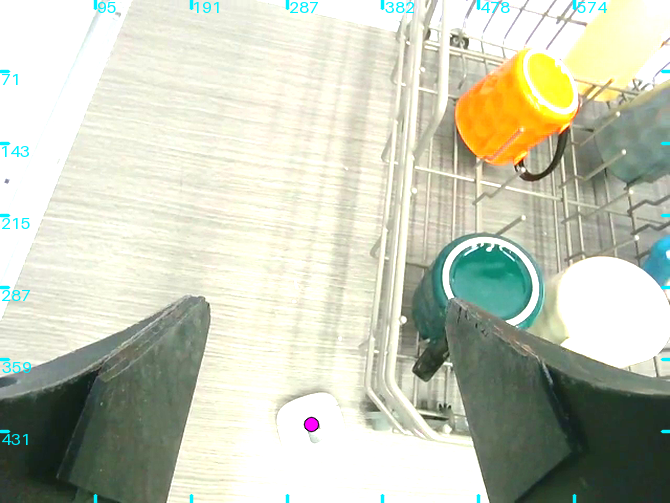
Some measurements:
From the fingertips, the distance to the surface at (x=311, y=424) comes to twenty-two centimetres.
